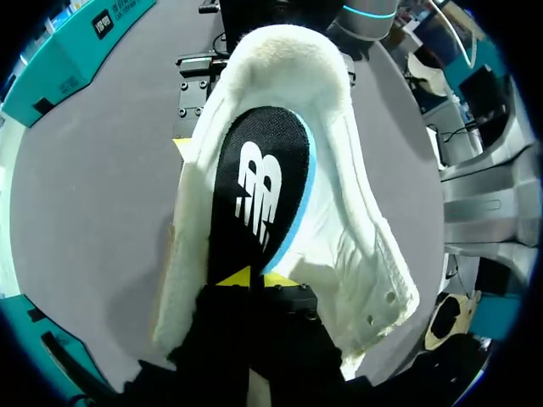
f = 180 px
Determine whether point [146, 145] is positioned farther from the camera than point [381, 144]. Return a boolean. false
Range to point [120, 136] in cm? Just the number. 13.8
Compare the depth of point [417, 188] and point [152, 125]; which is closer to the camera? point [152, 125]
